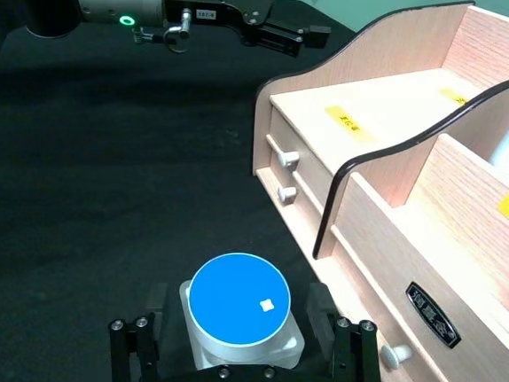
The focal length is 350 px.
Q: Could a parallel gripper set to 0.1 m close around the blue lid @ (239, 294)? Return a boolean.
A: True
